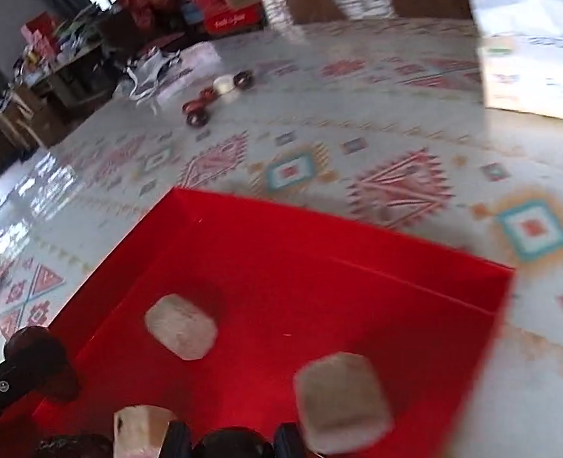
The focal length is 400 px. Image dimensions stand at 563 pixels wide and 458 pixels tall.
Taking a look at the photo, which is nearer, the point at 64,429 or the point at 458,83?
the point at 64,429

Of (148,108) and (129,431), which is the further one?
(148,108)

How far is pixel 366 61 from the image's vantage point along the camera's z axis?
1.486 feet

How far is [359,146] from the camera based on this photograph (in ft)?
1.042

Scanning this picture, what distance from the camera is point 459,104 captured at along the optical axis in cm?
32.6

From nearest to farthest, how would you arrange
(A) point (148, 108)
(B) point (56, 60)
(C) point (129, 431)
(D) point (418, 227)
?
(C) point (129, 431), (D) point (418, 227), (A) point (148, 108), (B) point (56, 60)

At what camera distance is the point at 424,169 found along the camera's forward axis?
0.892 ft

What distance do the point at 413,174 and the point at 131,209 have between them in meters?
0.257

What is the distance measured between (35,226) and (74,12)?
18.988 feet

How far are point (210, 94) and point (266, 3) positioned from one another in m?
0.560

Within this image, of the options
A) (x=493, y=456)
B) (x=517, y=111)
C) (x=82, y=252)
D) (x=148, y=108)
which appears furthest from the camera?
(x=148, y=108)

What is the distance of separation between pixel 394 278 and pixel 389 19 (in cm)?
54.3

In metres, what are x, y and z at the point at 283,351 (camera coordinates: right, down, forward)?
(0.002, 0.061, 0.195)

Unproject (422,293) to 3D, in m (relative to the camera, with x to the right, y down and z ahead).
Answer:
(0.072, 0.030, 0.194)

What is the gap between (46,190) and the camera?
1.765ft

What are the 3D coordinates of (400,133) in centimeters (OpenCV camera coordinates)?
(9.7, -8.2, 31.4)

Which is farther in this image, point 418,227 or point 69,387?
point 418,227

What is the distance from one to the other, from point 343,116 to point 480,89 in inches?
5.50

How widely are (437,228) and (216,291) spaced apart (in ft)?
0.463

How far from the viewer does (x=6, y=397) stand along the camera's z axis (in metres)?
0.128

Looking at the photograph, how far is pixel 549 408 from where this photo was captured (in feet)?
0.438

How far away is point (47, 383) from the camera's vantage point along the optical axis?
16.1 cm

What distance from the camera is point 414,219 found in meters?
0.240
